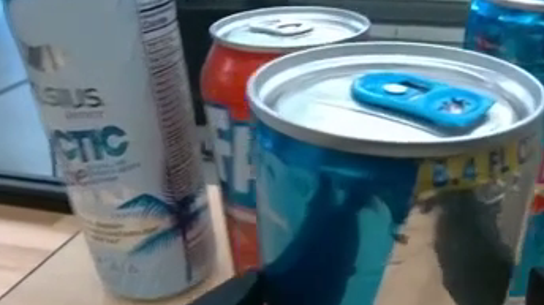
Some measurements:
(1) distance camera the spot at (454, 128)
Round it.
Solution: 0.08 meters
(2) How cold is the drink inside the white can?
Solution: The photo can't show the drink's temperature, so I can't tell.
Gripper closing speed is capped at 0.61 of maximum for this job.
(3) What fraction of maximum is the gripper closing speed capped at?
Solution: 0.61 of maximum
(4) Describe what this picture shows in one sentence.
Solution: Several drink cans, including a tall white one, a red one and a blue and silver one with a blue pull tab, stand close together on a light wooden surface.
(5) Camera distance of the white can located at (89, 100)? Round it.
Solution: 0.20 meters
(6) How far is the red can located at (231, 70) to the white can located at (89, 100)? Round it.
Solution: 0.06 meters
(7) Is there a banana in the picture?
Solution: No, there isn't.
